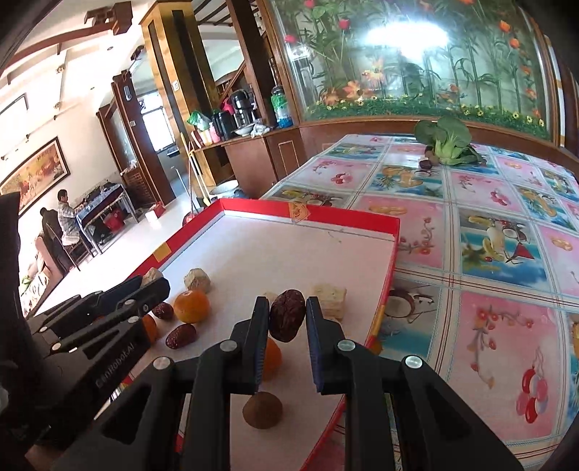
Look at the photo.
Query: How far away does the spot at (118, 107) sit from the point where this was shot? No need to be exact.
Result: 2.2 metres
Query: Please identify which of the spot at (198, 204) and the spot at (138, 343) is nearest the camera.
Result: The spot at (138, 343)
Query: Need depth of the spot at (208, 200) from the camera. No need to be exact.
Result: 2.0 metres
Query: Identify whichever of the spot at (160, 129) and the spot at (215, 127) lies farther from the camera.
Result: The spot at (160, 129)
